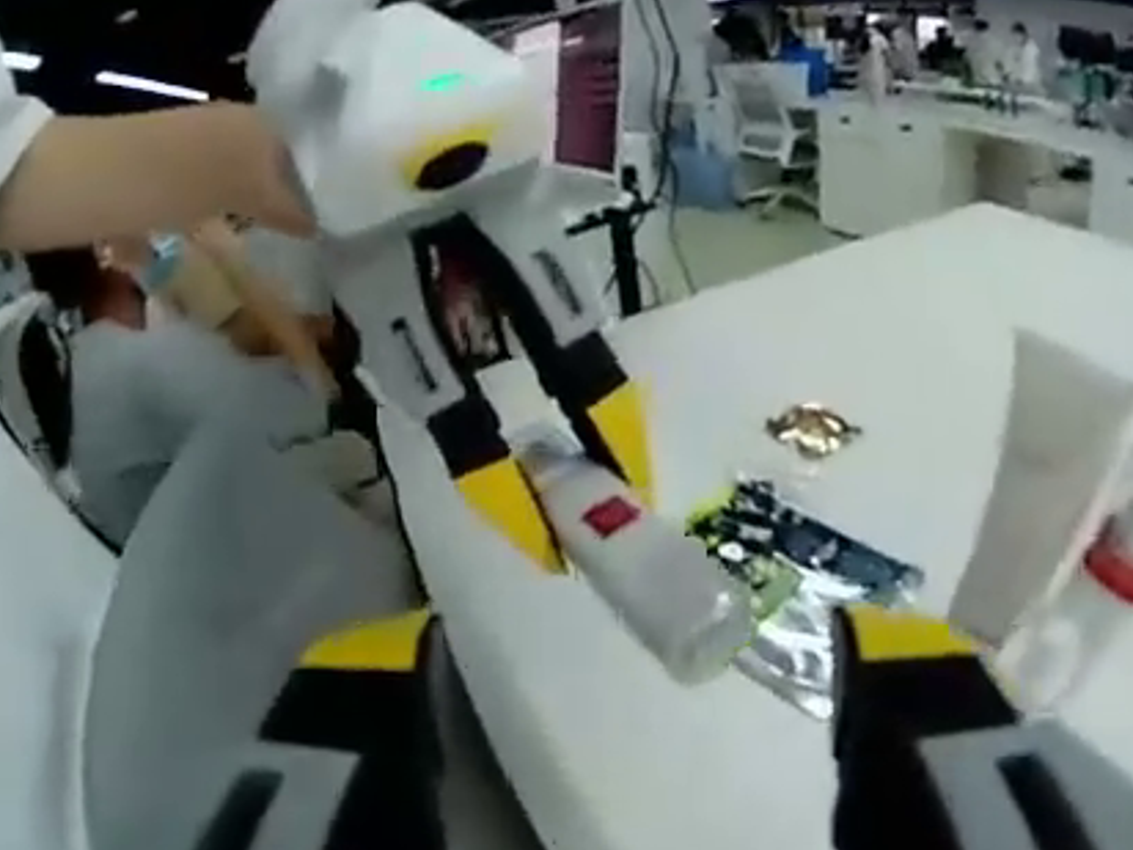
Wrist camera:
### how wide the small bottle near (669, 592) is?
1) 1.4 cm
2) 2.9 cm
2

